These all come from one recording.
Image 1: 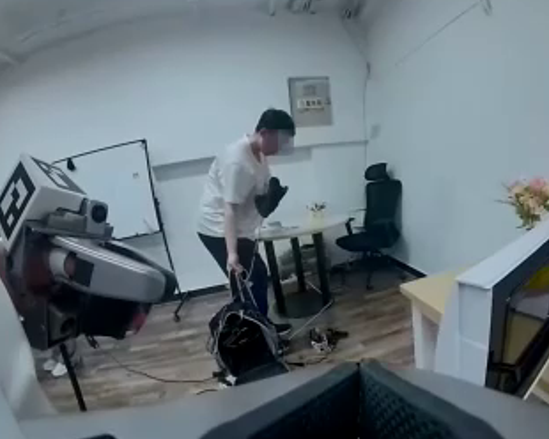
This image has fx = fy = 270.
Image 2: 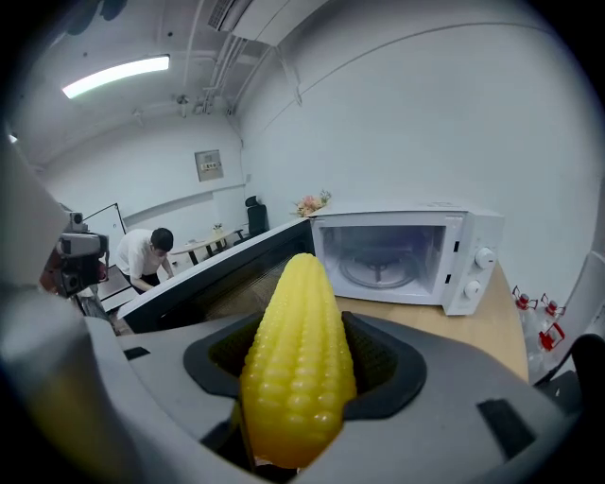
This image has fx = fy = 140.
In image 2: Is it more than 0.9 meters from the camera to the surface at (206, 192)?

Yep

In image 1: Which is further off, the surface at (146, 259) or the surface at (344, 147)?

The surface at (344, 147) sits farther back.

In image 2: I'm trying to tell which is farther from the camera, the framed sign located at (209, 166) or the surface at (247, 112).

The framed sign located at (209, 166) is more distant.

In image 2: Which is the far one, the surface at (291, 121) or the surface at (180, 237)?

The surface at (180, 237) sits farther back.

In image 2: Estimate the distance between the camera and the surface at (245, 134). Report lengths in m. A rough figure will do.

Roughly 2.2 meters.

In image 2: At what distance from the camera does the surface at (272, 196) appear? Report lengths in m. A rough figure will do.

I'd say 2.2 meters.

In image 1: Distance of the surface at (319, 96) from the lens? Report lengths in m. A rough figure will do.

That's 2.9 meters.

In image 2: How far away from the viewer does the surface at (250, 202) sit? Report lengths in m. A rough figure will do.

Looks like 2.7 meters.

